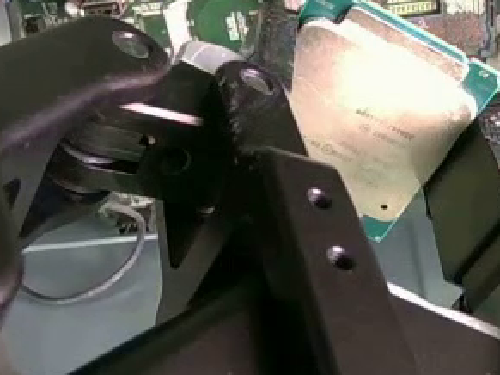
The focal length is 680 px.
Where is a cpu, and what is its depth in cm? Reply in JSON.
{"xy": [387, 90], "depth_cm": 14.2}
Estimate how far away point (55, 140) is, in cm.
9.2
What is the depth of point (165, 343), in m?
0.07
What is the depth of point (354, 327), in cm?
7.2
